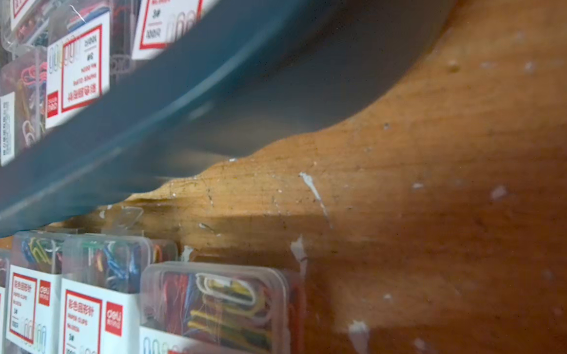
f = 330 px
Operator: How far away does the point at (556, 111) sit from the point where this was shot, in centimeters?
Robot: Roughly 8.1 centimeters from the viewpoint.
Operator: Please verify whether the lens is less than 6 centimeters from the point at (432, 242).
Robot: No.
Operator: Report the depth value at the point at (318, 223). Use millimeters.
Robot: The point at (318, 223) sits about 104 millimeters away.
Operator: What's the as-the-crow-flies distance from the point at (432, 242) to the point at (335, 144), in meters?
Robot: They're about 0.037 meters apart.
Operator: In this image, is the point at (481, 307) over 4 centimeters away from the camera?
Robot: Yes.
